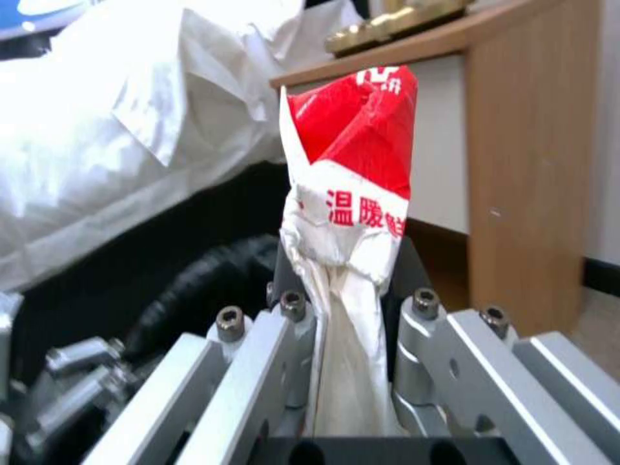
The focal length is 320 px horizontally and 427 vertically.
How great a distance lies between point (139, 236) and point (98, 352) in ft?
1.21

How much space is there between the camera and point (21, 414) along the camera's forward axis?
21.2cm

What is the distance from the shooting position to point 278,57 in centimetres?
69.3

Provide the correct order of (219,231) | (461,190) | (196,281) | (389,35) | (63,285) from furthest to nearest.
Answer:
(219,231) > (63,285) > (389,35) > (461,190) > (196,281)

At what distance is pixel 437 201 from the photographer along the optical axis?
345 mm

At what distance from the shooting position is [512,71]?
1.074 feet

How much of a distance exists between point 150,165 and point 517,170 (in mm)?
515

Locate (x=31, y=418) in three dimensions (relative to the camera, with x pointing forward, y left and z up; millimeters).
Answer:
(210, 185, -93)

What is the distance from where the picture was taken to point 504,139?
1.116 ft

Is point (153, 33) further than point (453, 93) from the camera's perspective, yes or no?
Yes

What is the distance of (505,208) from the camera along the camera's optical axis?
0.37 metres

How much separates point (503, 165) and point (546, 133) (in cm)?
9.9

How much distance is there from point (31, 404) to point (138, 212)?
361 millimetres

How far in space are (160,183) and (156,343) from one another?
336 millimetres

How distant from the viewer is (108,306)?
58.1 centimetres

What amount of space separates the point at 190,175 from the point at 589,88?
62.5 cm

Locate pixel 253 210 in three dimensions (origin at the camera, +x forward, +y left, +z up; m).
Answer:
(0.728, 0.131, 0.038)

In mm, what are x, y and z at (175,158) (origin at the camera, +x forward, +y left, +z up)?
(512, 218, 91)

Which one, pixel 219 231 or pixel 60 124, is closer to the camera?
pixel 60 124

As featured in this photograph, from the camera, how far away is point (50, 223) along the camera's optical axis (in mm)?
465

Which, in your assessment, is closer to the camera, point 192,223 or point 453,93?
point 453,93

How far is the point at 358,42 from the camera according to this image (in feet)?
1.43

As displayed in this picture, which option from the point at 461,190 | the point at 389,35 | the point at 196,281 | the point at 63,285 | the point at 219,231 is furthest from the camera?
the point at 219,231
